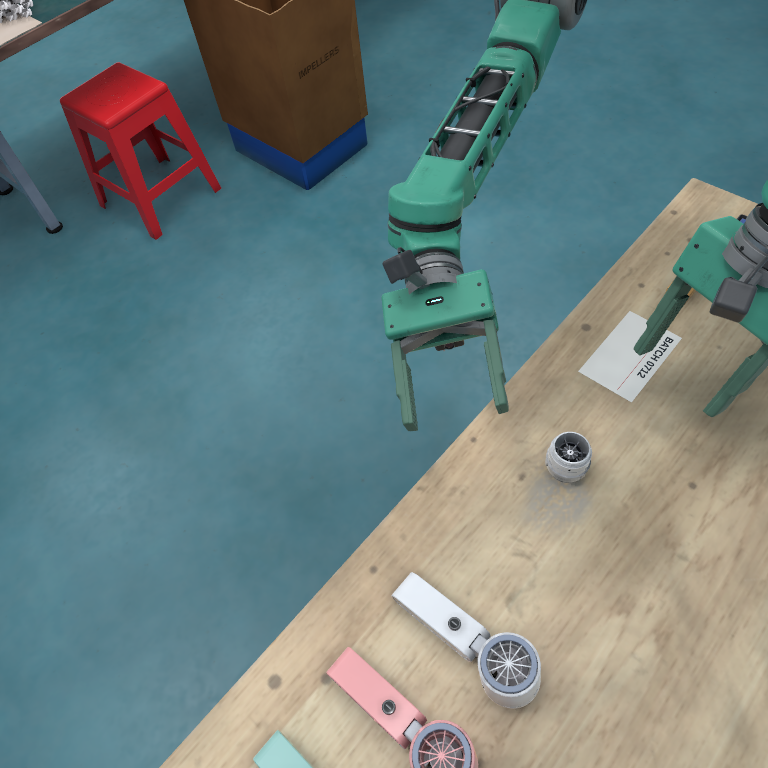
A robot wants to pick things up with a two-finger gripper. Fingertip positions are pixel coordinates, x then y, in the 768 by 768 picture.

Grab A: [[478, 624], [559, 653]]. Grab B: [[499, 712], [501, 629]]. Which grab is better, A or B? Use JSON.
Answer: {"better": "B", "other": "slips"}

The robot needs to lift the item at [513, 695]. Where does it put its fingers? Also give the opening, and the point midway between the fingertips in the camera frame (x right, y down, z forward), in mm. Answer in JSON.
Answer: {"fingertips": [[468, 653], [548, 689]], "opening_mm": 81, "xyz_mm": [119, 276, 643]}

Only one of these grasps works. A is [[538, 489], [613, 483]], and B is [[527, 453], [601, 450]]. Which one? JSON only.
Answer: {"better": "B", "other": "slips"}

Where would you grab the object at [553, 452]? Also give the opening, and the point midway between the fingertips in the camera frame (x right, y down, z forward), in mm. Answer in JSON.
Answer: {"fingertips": [[537, 453], [598, 472]], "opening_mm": 70, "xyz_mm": [210, 90, 766]}

